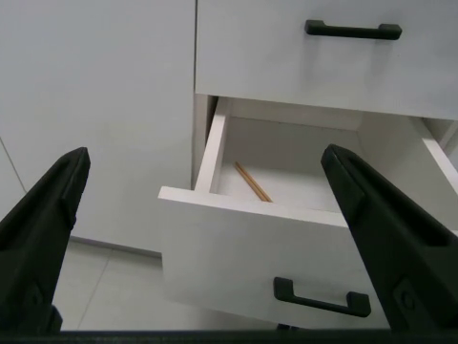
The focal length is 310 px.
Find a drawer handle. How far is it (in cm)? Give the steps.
Pixel: (387, 32)
Edges: (304, 27), (401, 32)
Size in pixels = sqrt((401 - 304)^2 + (32 - 27)^2) = 97 px
Physical size: about 10.4 cm
Distance from the camera = focal length * physical size / size in pixels = 310 * 10.4 / 97 = 33.2 cm
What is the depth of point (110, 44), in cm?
43.6
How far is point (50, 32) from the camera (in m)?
0.444
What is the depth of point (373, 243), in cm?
9.8
